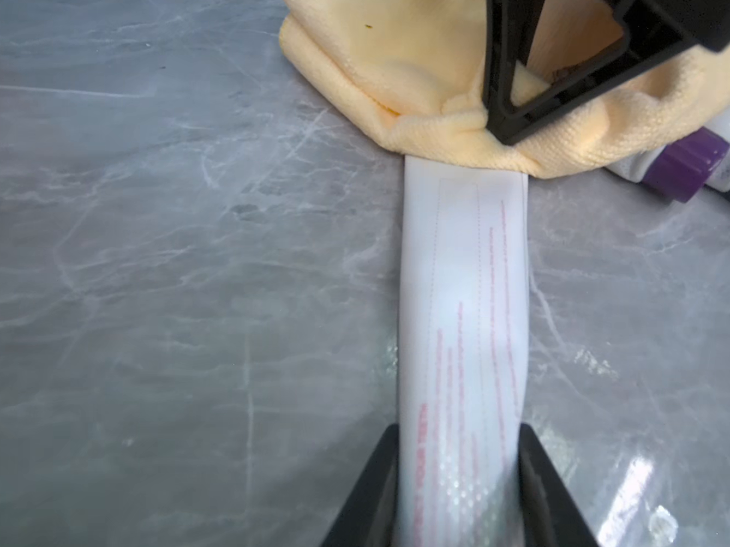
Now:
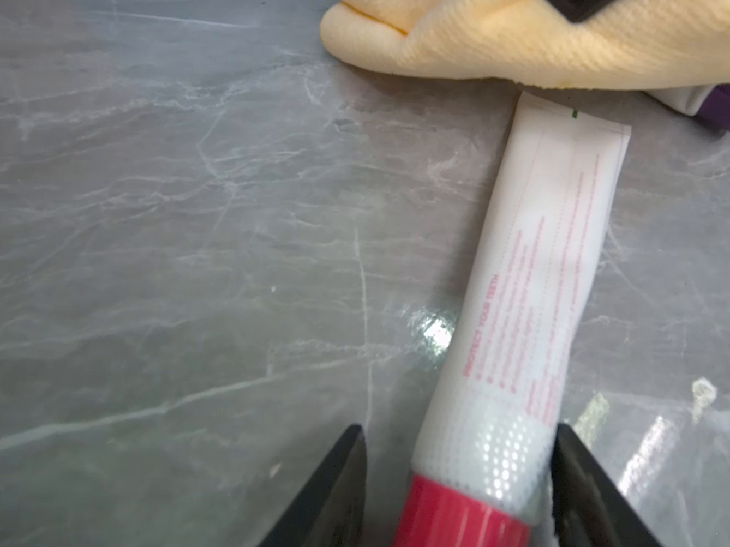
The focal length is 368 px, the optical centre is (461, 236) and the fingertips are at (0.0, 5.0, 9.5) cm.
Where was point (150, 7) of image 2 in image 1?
[20, 76]
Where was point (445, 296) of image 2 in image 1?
[353, 429]
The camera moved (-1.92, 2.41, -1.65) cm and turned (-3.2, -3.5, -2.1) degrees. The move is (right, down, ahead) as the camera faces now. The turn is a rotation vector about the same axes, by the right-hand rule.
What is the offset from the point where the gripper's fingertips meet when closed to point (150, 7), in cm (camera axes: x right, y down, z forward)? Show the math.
In image 1: (20, 76)
Lens distortion: small
Corrected for the turn = (20, 76) rotated by (3.2, 3.5, 2.1) degrees = (67, 48)
Disparity in x = 67 - 150 = -83 px
Pixels from centre = 67 - 461 = -394 px
Depth = (focal length * move right - pixels from centre * move ahead) / disparity = (368 * (-1.92) - (-394) * (-1.65)) / (-83) = (-706.56 - 650.1) / (-83) = -1356.66 / (-83) = 16.3 cm
Right of the camera ~ -13.8 cm
Down from the camera ~ -9.5 cm
From the fingertips = (right, down, depth) - fingertips = (-13.8, -9.5, 16.3) - (0.0, 5.0, 9.5) = (-13.8, -14.5, 6.8) cm
Would closing now pinch that exact spot? no
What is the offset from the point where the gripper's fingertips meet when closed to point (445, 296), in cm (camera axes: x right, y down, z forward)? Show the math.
In image 1: (353, 429)
Lens distortion: small
Corrected for the turn = (353, 429) rotated by (3.2, 3.5, 2.1) degrees = (373, 397)
Disparity in y = 397 - 296 = 101 px
Pixels from centre = 397 - 236 = 161 px
Depth = (focal length * move down - pixels from centre * move ahead) / disparity = (368 * 2.41 - 161 * (-1.65)) / 101 = (886.88 - (-265.65)) / 101 = 1152.53 / 101 = 11.4 cm
Right of the camera ~ -0.5 cm
Down from the camera ~ 1.7 cm
From the fingertips = (right, down, depth) - fingertips = (-0.5, 1.7, 11.4) - (0.0, 5.0, 9.5) = (-0.5, -3.3, 1.9) cm
Would closing now pinch that exact spot? no
